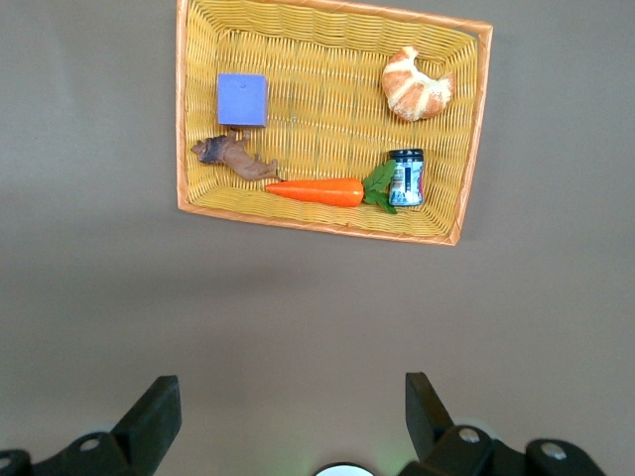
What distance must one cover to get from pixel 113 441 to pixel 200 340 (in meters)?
0.557

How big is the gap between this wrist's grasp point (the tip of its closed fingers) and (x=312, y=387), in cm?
52.2

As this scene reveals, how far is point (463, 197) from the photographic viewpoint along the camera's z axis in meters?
0.531

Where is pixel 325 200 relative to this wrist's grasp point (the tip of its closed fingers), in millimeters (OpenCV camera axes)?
(20, -116, 398)

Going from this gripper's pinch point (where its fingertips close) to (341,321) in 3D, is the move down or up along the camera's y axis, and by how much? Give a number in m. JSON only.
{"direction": "down", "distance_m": 0.074}

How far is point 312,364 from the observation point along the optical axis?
641 mm

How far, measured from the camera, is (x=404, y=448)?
0.675 meters

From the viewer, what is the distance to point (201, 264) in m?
0.607

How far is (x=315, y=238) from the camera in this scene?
0.598 m

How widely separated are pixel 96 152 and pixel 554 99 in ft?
2.230

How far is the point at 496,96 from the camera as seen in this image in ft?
1.814

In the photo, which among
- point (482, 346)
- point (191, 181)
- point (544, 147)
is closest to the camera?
point (191, 181)

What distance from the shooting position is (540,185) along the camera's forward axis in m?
0.579

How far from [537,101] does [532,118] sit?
24 millimetres

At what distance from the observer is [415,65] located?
0.538 m

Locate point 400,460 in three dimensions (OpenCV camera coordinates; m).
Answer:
(0.144, 0.395, 0.679)

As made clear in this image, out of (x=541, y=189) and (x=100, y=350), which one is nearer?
(x=541, y=189)

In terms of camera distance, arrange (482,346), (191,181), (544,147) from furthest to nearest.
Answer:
(482,346), (544,147), (191,181)

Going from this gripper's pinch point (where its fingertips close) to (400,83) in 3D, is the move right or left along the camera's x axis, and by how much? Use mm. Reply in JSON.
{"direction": "right", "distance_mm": 118}

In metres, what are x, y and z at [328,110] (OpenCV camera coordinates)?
(0.013, -0.189, 0.561)

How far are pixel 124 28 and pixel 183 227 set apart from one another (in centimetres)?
29.3

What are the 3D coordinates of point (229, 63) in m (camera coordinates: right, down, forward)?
(-0.128, -0.250, 0.543)

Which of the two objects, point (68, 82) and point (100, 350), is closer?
point (68, 82)

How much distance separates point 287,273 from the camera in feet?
1.999

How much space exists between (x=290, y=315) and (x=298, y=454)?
0.264 m

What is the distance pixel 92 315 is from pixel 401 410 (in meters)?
0.541

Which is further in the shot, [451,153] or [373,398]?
[373,398]
